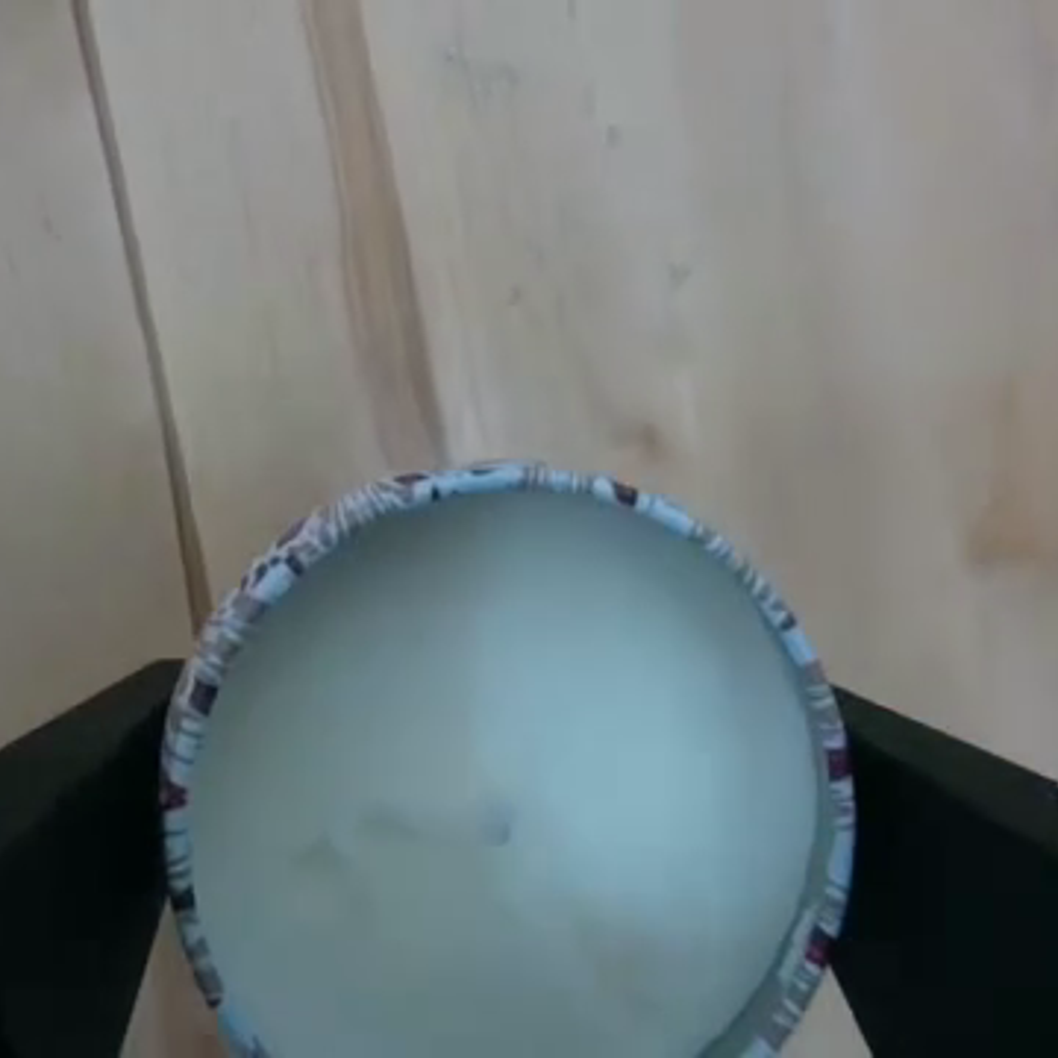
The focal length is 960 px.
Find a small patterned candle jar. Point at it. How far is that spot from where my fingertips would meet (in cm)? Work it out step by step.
Where the fingertips would meet: pixel (478, 704), depth ≈ 11.0 cm
Small patterned candle jar: pixel (504, 780), depth ≈ 8.7 cm
Ahead = object depth - fingertip depth = 8.7 - 11.0 = -2.3 cm
Right of the fingertips ≈ 0.0 cm
Down from the fingertips ≈ 0.3 cm
Distance = sqrt(ahead^2 + right^2 + down^2) = sqrt((-2.3)^2 + 0.0^2 + 0.3^2) = 2.3 cm
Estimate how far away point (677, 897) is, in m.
0.088
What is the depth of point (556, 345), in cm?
16.0
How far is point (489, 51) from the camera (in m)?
0.158
